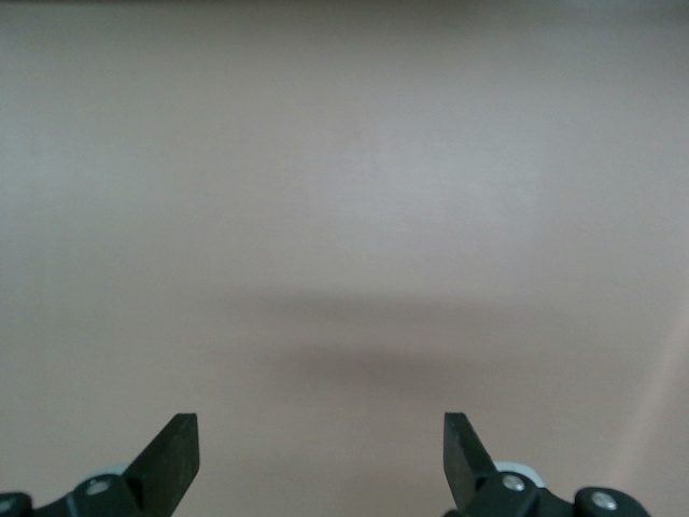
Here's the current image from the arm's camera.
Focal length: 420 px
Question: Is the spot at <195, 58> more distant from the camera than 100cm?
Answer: no

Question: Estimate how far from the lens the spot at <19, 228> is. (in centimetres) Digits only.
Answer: 57.0

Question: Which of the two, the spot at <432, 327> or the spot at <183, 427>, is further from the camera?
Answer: spot at <432, 327>

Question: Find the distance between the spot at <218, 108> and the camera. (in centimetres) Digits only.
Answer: 52.4

